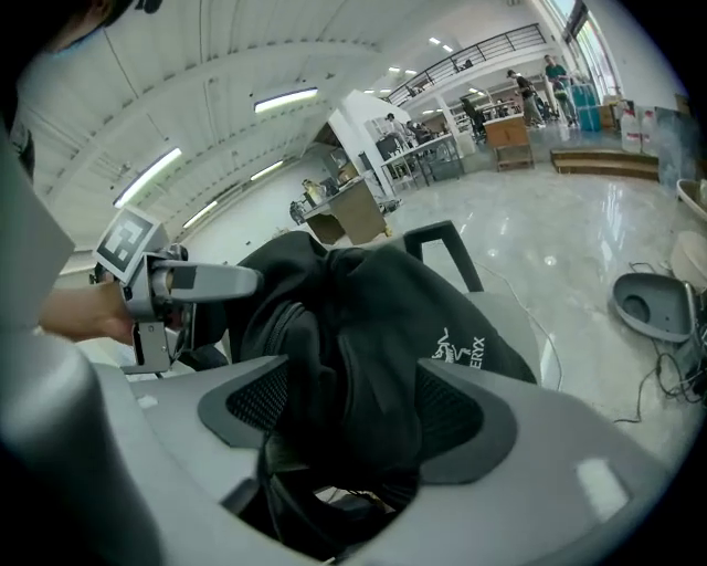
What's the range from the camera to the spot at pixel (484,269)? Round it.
approximately 3ft

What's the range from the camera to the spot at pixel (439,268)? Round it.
approximately 4ft

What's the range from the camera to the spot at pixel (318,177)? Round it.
approximately 17ft

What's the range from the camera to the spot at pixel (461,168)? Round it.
approximately 7ft

